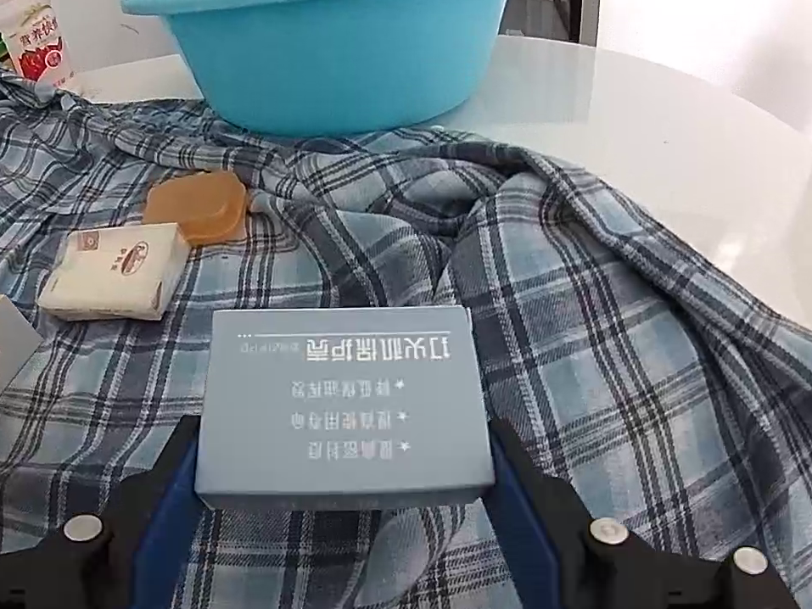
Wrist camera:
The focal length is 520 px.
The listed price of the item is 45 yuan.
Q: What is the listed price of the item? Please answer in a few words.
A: 45 yuan
Q: How much jaw opening does the pale blue box at column 344, row 403 require?
A: 6.1 centimeters
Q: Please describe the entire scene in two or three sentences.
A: A gripper holds a greyish-blue box over a crumpled blue plaid cloth spread on a white table. To the left lie a small cream-coloured packet, an orange-brown object and the corner of another grey box. A turquoise basin stands at the back, with a carton partly visible in the upper left corner.
Q: The white round table at column 725, row 165 or the pale blue box at column 344, row 403: which one is farther away from the camera?
A: the white round table
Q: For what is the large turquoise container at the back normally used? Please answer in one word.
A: Washing
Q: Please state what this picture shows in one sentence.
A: A gripper with dark blue fingers holds a greyish-blue box printed with white Chinese characters above a plaid cloth.
